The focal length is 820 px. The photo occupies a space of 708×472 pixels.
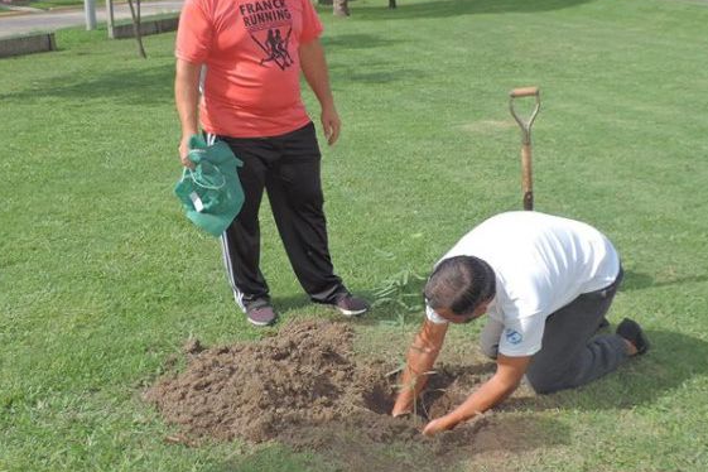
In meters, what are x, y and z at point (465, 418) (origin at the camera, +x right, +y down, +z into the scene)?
(0.46, 0.76, 3.48)

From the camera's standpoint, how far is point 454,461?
329 centimetres

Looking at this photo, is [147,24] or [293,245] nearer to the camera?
[293,245]

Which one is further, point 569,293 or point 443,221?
point 443,221

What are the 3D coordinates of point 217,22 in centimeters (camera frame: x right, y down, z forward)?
(-64, -101, 385)

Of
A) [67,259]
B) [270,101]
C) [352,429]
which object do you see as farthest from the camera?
[67,259]

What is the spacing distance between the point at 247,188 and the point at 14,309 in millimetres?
1637

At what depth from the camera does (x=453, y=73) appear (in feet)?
45.6

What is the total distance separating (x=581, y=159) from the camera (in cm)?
803

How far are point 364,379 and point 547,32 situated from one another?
58.0 ft

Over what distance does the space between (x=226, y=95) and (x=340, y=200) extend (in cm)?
278

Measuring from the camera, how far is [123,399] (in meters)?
3.71

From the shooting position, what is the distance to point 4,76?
1410cm

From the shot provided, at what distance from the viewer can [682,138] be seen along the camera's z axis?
883 centimetres

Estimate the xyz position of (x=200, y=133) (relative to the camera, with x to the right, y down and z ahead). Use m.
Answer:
(-0.79, -0.53, 4.18)

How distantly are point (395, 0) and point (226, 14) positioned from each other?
30.1m

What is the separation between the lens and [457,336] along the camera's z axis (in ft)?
14.4

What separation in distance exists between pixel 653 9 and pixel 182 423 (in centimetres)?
2312

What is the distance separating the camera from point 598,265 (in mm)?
3552

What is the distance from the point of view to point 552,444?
3.43 meters

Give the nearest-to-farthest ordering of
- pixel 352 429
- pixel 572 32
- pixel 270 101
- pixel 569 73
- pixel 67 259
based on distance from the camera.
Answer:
1. pixel 352 429
2. pixel 270 101
3. pixel 67 259
4. pixel 569 73
5. pixel 572 32

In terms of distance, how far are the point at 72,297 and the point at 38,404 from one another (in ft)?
4.12

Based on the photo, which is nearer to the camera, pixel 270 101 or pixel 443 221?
pixel 270 101
